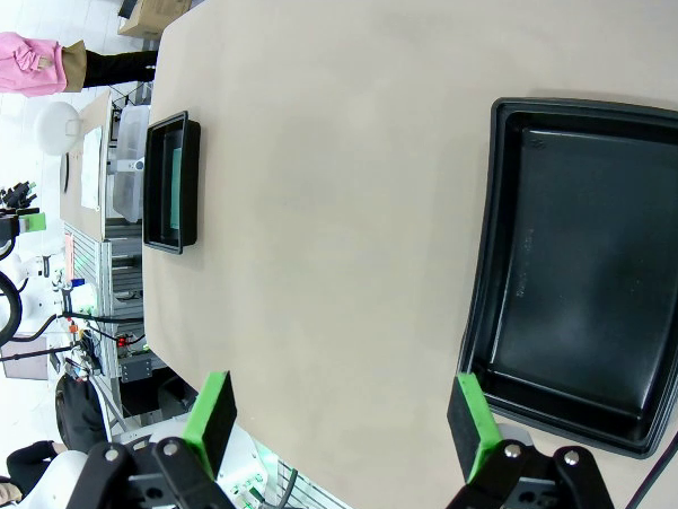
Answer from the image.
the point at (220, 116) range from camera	0.5 m
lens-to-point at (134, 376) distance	1.6 m
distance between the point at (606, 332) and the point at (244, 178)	0.4 m
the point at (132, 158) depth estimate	1.6 m
